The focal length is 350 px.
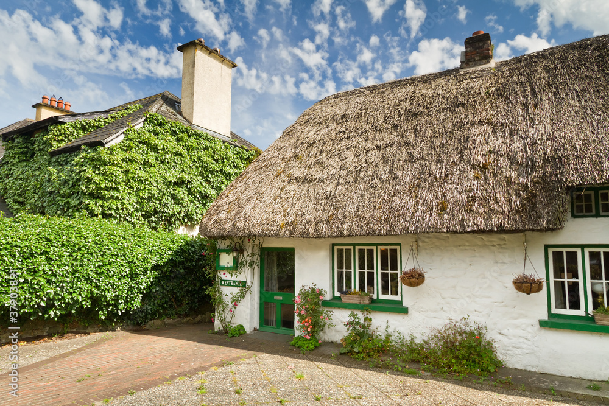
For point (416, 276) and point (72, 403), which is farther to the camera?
point (416, 276)

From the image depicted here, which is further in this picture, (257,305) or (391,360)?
(257,305)

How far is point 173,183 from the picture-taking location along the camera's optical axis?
36.2 ft

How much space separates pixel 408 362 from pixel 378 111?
552 cm

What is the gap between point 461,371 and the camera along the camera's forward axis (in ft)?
17.9

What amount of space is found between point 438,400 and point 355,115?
6.42 m

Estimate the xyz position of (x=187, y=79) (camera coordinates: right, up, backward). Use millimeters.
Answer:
(-4098, 4345, -12453)

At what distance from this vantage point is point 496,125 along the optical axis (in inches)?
259

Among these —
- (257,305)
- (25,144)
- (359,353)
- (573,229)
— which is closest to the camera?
(573,229)

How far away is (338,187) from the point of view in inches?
285

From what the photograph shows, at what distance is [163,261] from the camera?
8.97 meters

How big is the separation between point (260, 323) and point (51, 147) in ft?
28.5

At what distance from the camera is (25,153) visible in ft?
39.8

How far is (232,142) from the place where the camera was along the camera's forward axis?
535 inches

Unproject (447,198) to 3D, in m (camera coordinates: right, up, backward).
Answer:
(2.40, 0.07, -5.96)

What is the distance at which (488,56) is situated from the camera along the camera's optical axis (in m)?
8.48

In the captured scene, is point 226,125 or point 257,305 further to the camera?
point 226,125

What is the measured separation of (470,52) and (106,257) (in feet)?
32.0

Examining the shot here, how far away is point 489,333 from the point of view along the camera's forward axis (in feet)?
18.8

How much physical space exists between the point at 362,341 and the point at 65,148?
976 cm

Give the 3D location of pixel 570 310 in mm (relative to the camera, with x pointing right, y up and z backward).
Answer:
(4050, -1629, -5387)

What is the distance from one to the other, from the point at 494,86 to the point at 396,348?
18.6ft

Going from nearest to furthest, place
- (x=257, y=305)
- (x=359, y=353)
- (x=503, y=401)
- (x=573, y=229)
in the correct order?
(x=503, y=401) < (x=573, y=229) < (x=359, y=353) < (x=257, y=305)
